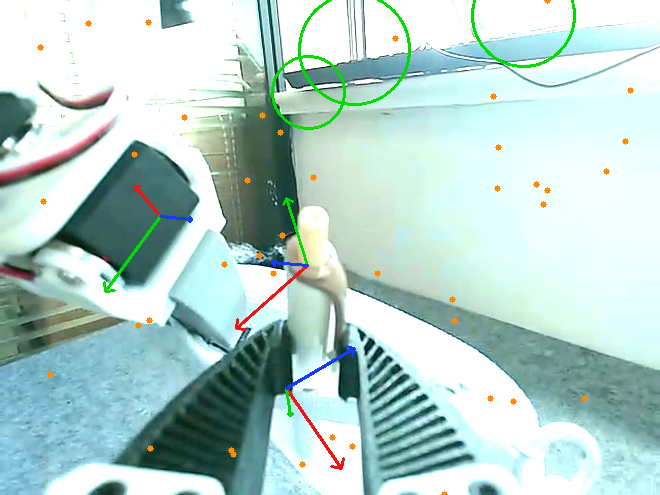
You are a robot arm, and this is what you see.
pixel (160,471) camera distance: 7.5 centimetres
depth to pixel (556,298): 47.3 centimetres
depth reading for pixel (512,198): 47.5 centimetres
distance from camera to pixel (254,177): 74.8 centimetres
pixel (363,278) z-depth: 66.6 centimetres
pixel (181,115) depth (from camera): 67.9 centimetres
